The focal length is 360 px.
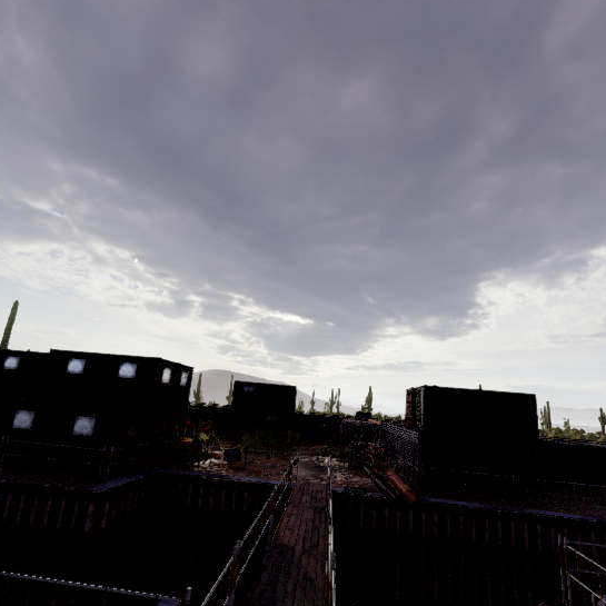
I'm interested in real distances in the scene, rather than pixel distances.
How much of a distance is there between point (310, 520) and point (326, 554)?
239 cm

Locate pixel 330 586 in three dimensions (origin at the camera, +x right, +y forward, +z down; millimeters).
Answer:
(397, 4893, 4059)

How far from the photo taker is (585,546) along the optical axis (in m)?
13.9

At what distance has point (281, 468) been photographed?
1957 cm

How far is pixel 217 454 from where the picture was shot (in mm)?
20702

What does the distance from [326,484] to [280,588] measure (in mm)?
10099

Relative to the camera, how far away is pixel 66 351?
1857cm

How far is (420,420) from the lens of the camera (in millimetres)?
21391

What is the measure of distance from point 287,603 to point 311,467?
577 inches

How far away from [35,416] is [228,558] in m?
10.4

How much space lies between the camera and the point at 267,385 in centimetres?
3423

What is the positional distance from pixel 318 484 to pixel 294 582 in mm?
9565

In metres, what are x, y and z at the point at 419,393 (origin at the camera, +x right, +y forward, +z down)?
(7.37, 22.35, 5.86)

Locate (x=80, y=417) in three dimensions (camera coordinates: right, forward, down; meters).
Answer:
(-9.64, 15.08, 5.08)

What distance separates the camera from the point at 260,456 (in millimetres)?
22718

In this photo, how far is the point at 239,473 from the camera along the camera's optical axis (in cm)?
1687

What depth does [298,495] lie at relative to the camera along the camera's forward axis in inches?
541
